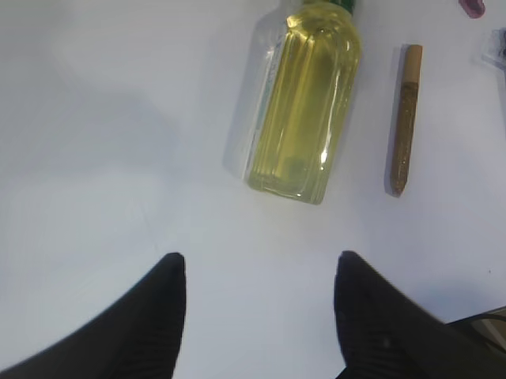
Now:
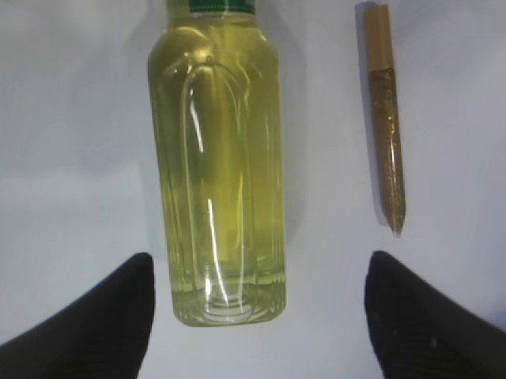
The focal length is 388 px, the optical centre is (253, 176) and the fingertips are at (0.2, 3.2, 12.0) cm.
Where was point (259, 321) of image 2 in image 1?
[303, 201]
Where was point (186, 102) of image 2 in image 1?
[304, 52]
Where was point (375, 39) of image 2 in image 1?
[412, 64]
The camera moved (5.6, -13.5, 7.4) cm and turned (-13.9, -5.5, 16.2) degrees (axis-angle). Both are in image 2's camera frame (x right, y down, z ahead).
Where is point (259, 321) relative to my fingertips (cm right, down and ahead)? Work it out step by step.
In image 1: (303, 201)
Lens distortion: small
With the camera's turn undone = (303, 201) rotated by (13.9, 5.5, -16.2) degrees = (334, 86)
Disparity in y = 86 - 321 = -235 px
Pixels from centre = 86 - 176 = -90 px
Depth = (focal length * move down - pixels from centre * move ahead) / disparity = (388 * (-13.5) - (-90) * 7.4) / (-235) = (-5238 - (-666)) / (-235) = -4572 / (-235) = 19.5 cm
Right of the camera = (x - centre x) * depth / focal length = (259 - 253) * 19.5 / 388 = 0.3 cm
Down from the camera = (y - centre y) * depth / focal length = (321 - 176) * 19.5 / 388 = 7.3 cm
Offset = (right, down, depth) - fingertips = (0.3, 7.3, 19.5) - (0.2, 3.2, 12.0) = (0.1, 4.1, 7.5) cm
Would closing now pinch that exact spot? no
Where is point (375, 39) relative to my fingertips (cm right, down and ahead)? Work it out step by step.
In image 1: (412, 64)
Lens distortion: small
With the camera's turn undone = (412, 64) rotated by (13.9, 5.5, -16.2) degrees = (421, -110)
Disparity in y = -110 - 39 = -149 px
Pixels from centre = -110 - 176 = -286 px
Depth = (focal length * move down - pixels from centre * move ahead) / disparity = (388 * (-13.5) - (-286) * 7.4) / (-149) = (-5238 - (-2116.4)) / (-149) = -3121.6 / (-149) = 21.0 cm
Right of the camera = (x - centre x) * depth / focal length = (375 - 253) * 21.0 / 388 = 6.6 cm
Down from the camera = (y - centre y) * depth / focal length = (39 - 176) * 21.0 / 388 = -7.4 cm
Offset = (right, down, depth) - fingertips = (6.6, -7.4, 21.0) - (0.2, 3.2, 12.0) = (6.4, -10.6, 9.0) cm
Would closing now pinch that exact spot? no
